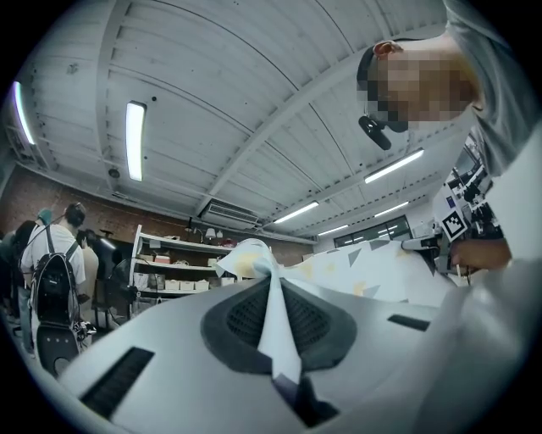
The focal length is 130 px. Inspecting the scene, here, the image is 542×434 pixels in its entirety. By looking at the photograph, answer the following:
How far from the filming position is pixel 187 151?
1527 mm

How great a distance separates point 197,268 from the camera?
6.597 ft

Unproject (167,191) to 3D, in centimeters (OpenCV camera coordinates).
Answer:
(-218.9, -56.6, 221.6)

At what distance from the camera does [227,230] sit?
3441 mm

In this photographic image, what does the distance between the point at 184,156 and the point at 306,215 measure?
137.23 inches

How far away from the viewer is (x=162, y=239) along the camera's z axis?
1.754m

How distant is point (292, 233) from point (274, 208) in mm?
2375

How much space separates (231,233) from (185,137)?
2638 millimetres

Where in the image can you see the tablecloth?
(275, 297)

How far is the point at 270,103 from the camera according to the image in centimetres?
113.5

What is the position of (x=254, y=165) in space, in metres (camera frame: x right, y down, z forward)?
(-0.286, -0.855, 1.991)

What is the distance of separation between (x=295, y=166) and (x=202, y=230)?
100.90 inches

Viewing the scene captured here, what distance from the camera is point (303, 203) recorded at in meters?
3.092

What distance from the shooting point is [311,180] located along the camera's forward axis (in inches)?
94.60

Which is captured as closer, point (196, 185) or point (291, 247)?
point (196, 185)

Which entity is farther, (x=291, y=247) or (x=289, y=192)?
(x=291, y=247)

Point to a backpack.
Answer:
[52,279]

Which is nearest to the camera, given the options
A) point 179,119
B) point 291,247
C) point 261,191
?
point 179,119

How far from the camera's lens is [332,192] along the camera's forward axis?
257.6 cm
